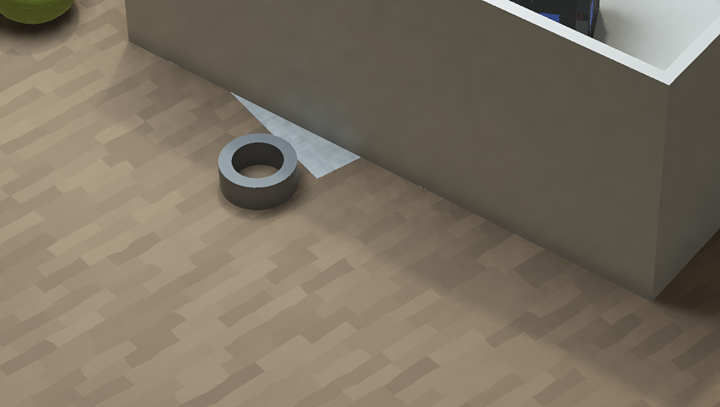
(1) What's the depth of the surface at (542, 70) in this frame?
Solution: Looking through the camera, the surface at (542, 70) is about 1.56 metres away.
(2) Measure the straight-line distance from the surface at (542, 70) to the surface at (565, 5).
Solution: The real-world distance between the surface at (542, 70) and the surface at (565, 5) is approximately 0.17 metres.
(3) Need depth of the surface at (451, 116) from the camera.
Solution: Relative to the camera, the surface at (451, 116) sits at a depth of 1.64 metres.
